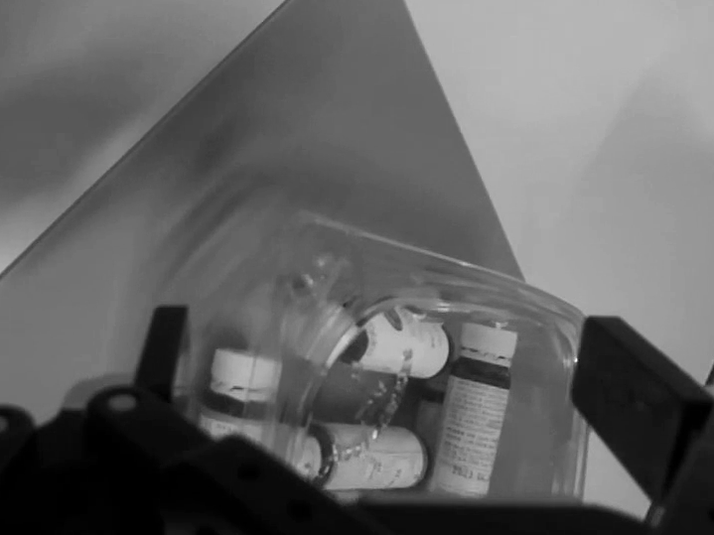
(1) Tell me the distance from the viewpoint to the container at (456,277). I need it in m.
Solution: 0.353m
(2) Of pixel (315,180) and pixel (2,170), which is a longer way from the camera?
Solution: pixel (315,180)
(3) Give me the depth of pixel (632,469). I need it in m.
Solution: 0.148m
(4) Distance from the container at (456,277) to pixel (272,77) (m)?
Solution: 0.142m
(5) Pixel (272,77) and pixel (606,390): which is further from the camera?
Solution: pixel (272,77)
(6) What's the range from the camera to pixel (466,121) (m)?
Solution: 0.347m
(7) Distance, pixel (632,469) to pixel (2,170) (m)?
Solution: 0.168m
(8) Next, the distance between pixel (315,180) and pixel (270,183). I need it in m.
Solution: 0.023m
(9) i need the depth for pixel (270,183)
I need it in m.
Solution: 0.262m
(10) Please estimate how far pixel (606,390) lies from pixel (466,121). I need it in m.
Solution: 0.211m
